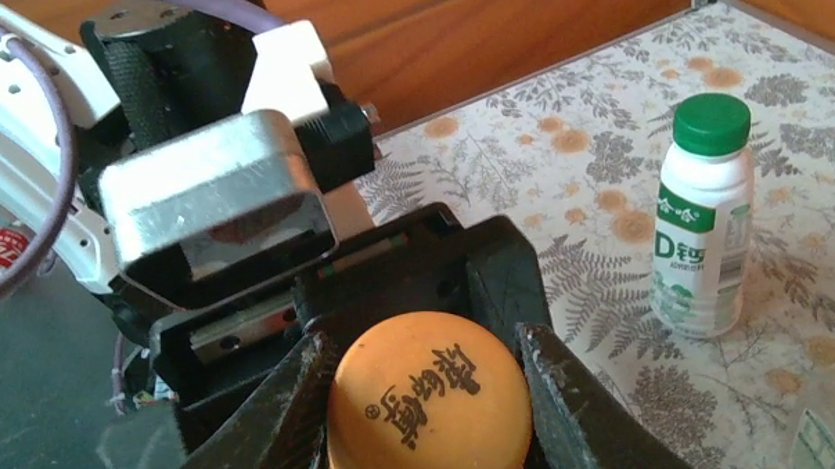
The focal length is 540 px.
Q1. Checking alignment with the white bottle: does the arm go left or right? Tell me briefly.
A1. Right, that's it.

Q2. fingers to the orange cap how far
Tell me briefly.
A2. The orange cap is 1.7 cm away.

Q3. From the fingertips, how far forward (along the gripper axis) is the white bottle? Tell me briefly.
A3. I'd say 21.7 cm.

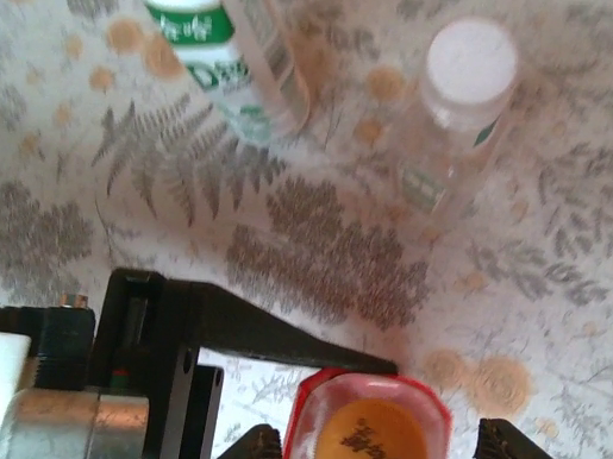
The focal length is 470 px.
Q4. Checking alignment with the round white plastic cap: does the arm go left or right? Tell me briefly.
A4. Right, that's it.

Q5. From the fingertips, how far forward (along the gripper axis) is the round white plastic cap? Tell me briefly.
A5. I'd say 13.7 cm.

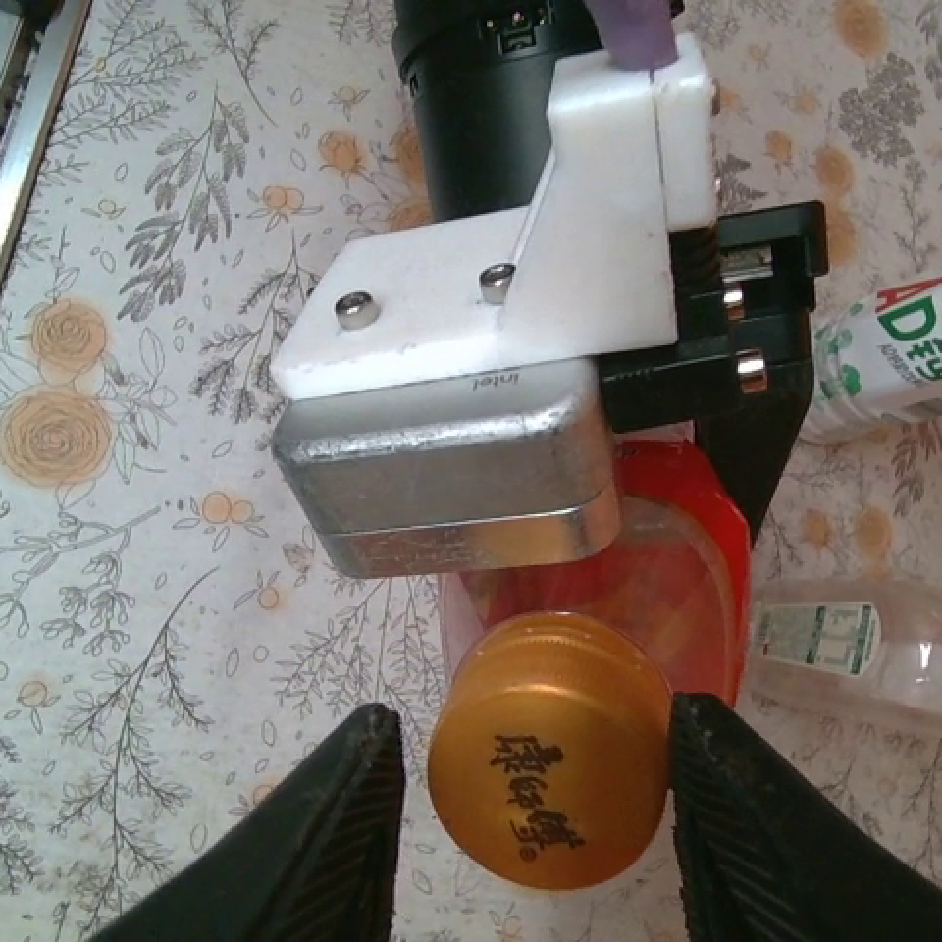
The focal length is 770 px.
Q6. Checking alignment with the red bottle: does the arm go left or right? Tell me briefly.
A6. Right, that's it.

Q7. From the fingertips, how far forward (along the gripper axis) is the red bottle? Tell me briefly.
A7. I'd say 3.7 cm.

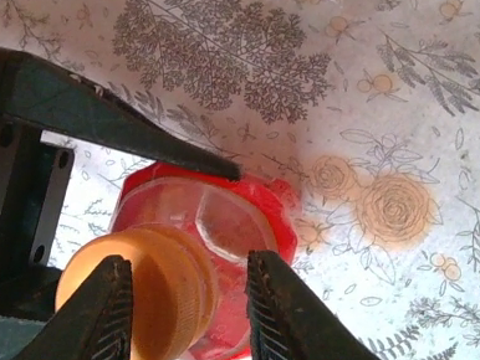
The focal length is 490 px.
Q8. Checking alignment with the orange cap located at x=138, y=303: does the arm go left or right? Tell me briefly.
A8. Left, that's it.

